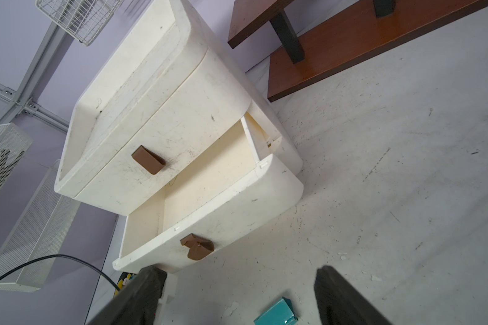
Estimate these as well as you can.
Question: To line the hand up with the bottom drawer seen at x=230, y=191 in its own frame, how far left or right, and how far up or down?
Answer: The sideways and vertical offset from the gripper's axis to the bottom drawer seen at x=230, y=191 is 0.006 m left and 0.040 m down.

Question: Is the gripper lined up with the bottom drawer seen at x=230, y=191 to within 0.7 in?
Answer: No.

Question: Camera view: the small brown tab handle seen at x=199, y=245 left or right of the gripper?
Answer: Left for the small brown tab handle seen at x=199, y=245.

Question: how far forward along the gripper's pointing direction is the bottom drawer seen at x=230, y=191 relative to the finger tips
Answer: 0.123 m.

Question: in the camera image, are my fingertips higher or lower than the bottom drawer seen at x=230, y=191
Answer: In the camera image, the fingertips appear lower than the bottom drawer seen at x=230, y=191.

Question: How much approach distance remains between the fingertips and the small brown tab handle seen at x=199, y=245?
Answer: 0.118 m ahead.

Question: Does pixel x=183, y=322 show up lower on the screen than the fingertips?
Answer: Yes.

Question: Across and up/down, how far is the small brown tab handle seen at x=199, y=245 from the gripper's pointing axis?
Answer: The alignment correction needed for the small brown tab handle seen at x=199, y=245 in the gripper frame is 0.043 m left and 0.109 m down.

